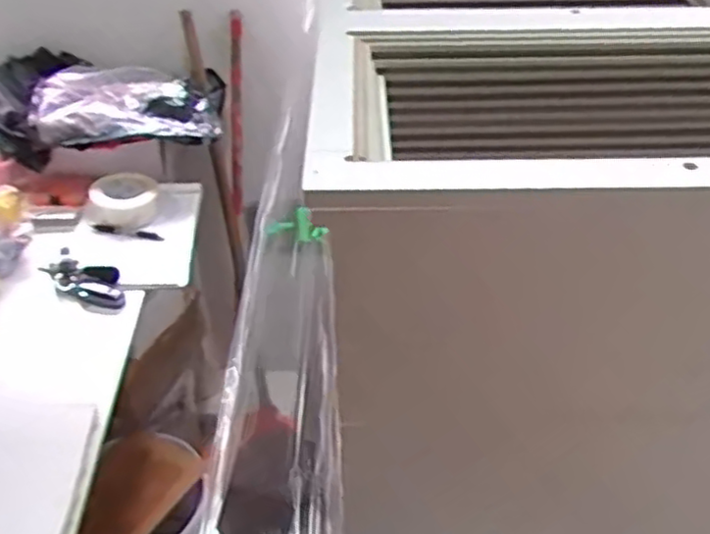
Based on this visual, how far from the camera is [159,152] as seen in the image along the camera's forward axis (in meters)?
1.438

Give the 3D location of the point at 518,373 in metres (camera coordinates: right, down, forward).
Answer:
(0.147, 0.096, 0.646)

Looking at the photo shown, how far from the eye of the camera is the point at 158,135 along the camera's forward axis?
1397mm

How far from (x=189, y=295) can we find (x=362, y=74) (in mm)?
1153

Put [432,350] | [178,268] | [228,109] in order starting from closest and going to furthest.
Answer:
[432,350], [178,268], [228,109]

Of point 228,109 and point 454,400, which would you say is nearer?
point 454,400

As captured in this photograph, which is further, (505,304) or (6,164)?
(6,164)

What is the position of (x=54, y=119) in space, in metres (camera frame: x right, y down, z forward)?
(-0.589, -0.289, 1.405)

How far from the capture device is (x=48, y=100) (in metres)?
1.430

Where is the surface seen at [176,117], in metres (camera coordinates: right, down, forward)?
(-0.366, -0.306, 1.465)

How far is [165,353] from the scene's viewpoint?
1639mm

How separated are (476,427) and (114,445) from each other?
3.363 feet

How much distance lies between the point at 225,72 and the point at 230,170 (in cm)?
20.5

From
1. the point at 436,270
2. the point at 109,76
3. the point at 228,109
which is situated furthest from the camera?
the point at 228,109

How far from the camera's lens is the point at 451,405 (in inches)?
26.16

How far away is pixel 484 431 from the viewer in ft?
2.216

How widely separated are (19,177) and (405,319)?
1.127 meters

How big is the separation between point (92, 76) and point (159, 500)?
0.840 m

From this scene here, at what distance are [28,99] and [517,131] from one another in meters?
1.163

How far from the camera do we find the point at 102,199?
4.425 ft

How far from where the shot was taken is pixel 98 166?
1.471m

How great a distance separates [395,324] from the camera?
24.01 inches

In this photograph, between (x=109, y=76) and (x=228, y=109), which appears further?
(x=228, y=109)
